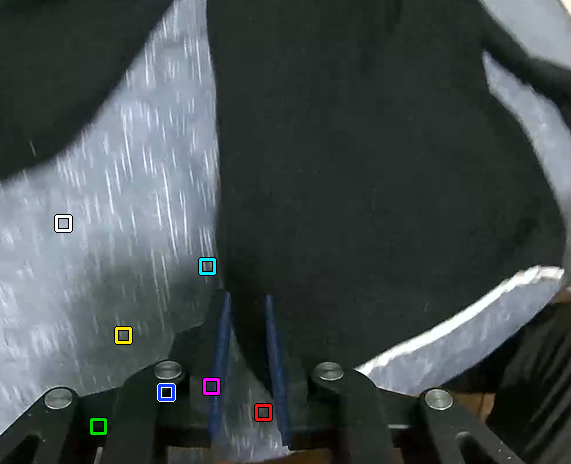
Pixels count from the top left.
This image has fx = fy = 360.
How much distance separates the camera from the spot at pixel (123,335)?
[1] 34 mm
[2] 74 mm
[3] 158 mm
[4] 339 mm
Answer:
[3]
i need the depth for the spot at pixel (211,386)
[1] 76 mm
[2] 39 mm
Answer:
[1]
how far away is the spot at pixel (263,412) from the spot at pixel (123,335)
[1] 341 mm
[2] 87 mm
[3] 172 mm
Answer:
[2]
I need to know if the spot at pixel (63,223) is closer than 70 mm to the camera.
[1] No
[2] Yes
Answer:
[1]
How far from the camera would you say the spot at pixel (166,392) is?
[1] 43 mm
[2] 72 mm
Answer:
[2]
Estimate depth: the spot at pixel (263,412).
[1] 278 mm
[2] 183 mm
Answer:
[2]
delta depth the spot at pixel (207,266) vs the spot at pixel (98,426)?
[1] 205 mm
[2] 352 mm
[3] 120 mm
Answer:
[3]
